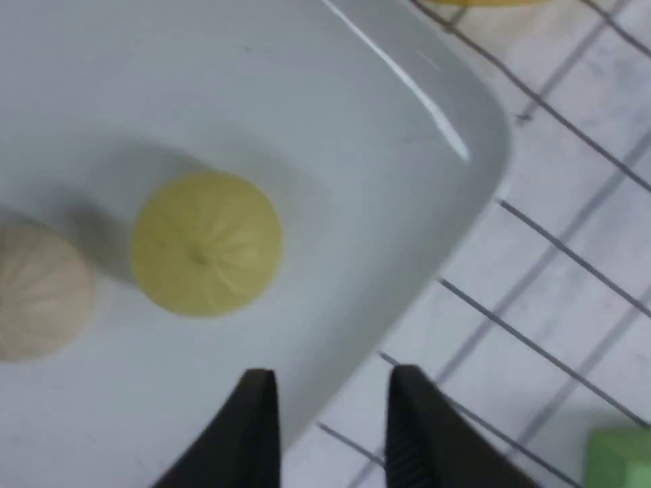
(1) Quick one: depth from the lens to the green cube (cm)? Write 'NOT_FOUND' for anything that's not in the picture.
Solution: That's 24.7 centimetres.
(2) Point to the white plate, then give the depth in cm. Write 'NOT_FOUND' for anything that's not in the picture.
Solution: <264, 81>, 23.7 centimetres
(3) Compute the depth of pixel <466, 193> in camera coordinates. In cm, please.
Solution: 24.1 centimetres, roughly.
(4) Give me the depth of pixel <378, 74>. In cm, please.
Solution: Looks like 23.5 centimetres.
